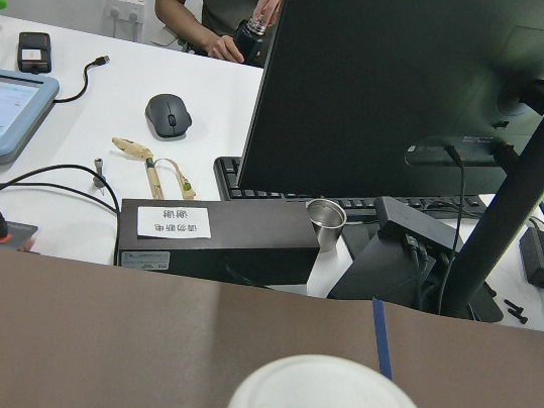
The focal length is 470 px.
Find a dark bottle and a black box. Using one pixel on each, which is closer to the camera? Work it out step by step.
Dark bottle: pixel (249, 34), depth: about 115.8 cm
Black box: pixel (263, 243), depth: about 53.6 cm
Compare the depths: 53.6 < 115.8
Answer: black box
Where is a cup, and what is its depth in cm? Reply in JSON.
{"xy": [328, 218], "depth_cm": 64.7}
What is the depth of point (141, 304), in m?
0.400
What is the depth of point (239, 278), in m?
0.509
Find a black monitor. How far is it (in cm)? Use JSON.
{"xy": [409, 53], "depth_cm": 41.1}
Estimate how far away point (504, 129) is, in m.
0.506
